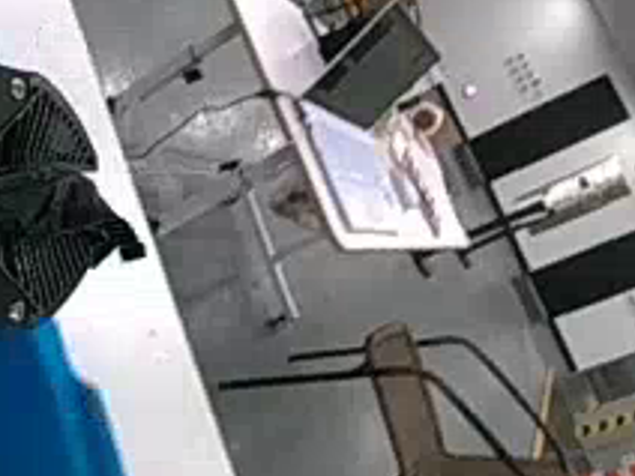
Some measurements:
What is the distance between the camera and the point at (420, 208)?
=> around 1.61 meters
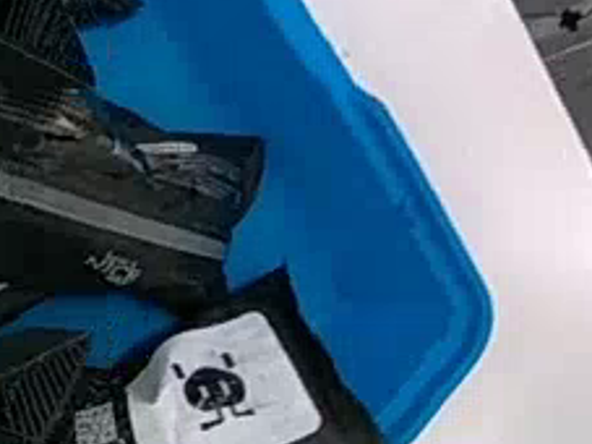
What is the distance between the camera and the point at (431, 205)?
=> around 0.23 meters
